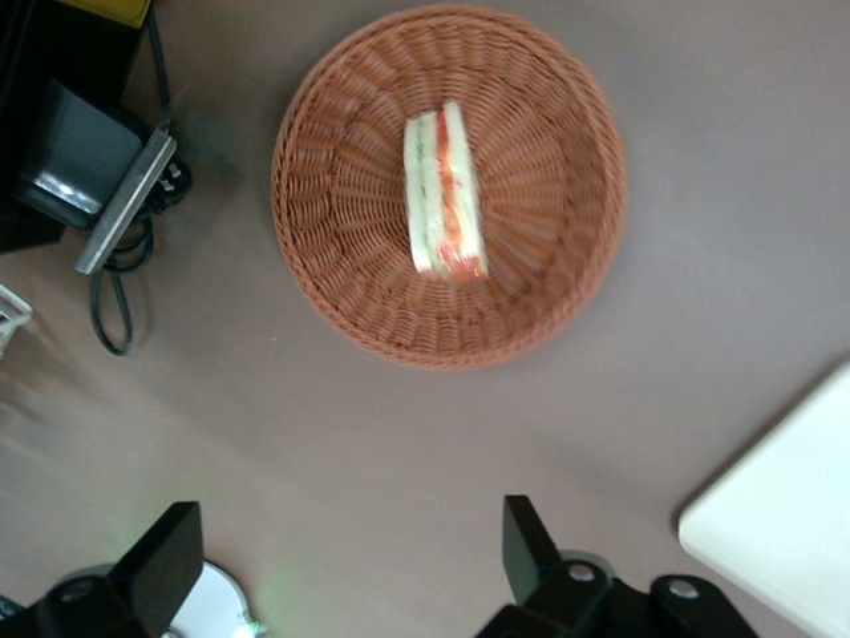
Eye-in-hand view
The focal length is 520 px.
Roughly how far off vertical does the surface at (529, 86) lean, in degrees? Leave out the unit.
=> 49
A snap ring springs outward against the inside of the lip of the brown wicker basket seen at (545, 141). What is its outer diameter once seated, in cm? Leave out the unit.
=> 28.0
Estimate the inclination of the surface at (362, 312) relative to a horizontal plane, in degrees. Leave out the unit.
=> 40
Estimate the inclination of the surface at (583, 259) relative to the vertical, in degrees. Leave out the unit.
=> 43
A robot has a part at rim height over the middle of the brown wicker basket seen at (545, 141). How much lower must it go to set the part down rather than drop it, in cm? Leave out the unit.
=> 4.3
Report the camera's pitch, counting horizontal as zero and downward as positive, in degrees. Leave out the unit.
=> 72
